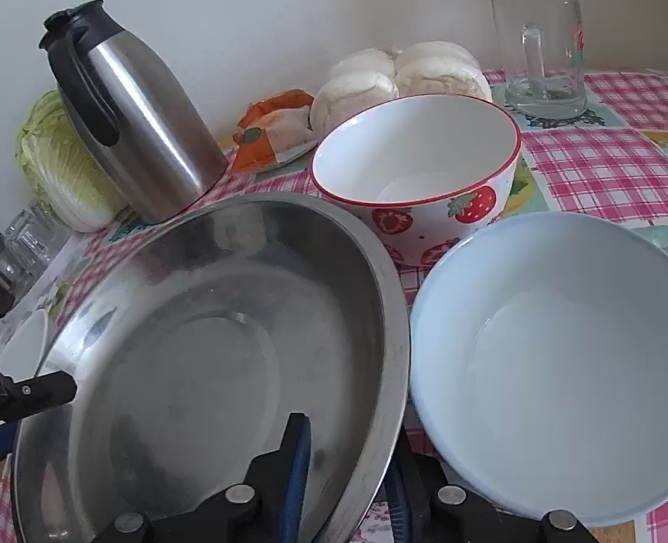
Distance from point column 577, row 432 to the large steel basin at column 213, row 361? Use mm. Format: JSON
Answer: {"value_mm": 165}
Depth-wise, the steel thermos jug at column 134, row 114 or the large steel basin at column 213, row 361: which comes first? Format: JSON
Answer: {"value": "large steel basin"}
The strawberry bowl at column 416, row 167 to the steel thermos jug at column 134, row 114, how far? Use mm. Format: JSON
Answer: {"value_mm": 272}
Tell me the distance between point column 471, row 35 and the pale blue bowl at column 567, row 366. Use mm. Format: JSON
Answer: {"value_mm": 449}
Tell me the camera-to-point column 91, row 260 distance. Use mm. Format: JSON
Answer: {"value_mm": 407}
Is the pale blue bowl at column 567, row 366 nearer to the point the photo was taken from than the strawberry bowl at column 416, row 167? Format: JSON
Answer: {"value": true}
